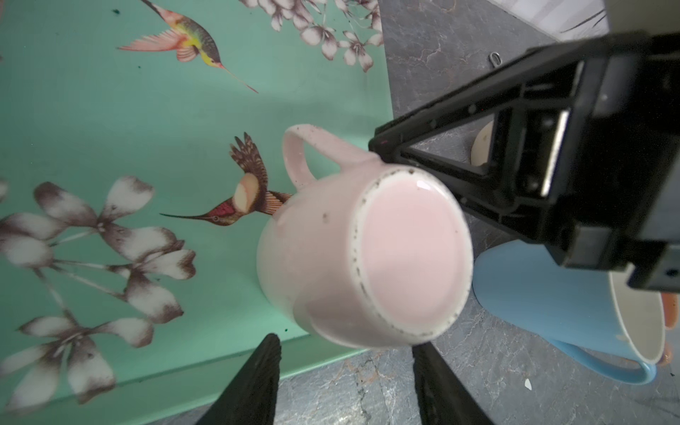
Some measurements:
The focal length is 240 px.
[request] Estimate the distance from the camera to the spot at pixel column 197, row 262. (Unit: cm) Answer in a sentence.
[reply] I'd estimate 13.5 cm.
[request] Is the spot at pixel column 202, row 361 farther from the camera than the spot at pixel column 499, row 24, or is it the other way around? Answer in a sentence.
[reply] That's the spot at pixel column 499, row 24.
[request] Say the depth of the spot at pixel column 569, row 337. (Unit: cm) Answer in a sentence.
[reply] I'd estimate 17.2 cm.
[request] Can you measure the spot at pixel column 523, row 335 to the spot at pixel column 195, row 354 in cm? Answer in a sentence.
[reply] I'd say 30.6 cm.
[request] Between the spot at pixel column 552, row 202 and the spot at pixel column 523, row 335, what's closest to the camera? Answer in a sentence.
[reply] I'd say the spot at pixel column 552, row 202.
[request] Tell me the distance from the viewpoint to the spot at pixel column 195, row 354. (Unit: cm) Tell me briefly.
[reply] Approximately 12.8 cm.
[request] What's the length of the vector from the spot at pixel column 569, row 337 to the spot at pixel column 202, row 361 in cm? Tell me briefly.
[reply] ~24.4 cm
